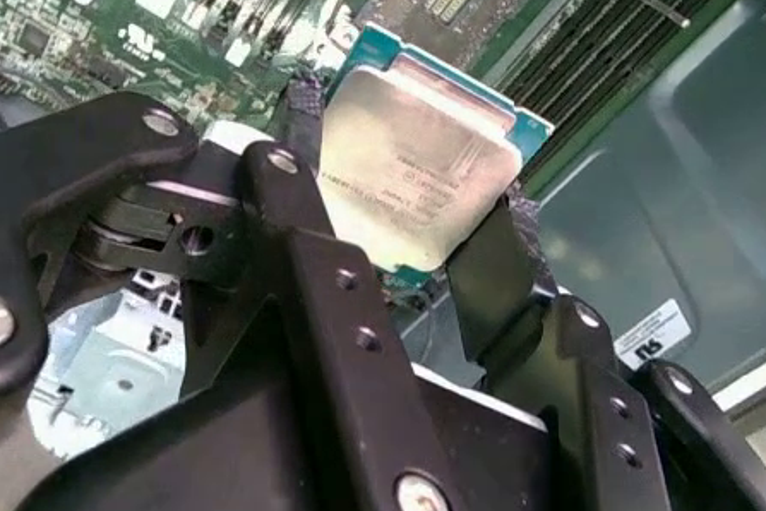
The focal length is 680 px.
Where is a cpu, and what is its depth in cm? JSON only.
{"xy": [427, 165], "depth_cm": 14.4}
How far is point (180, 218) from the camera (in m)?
0.101
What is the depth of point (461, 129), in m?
0.138
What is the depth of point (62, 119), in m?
0.093
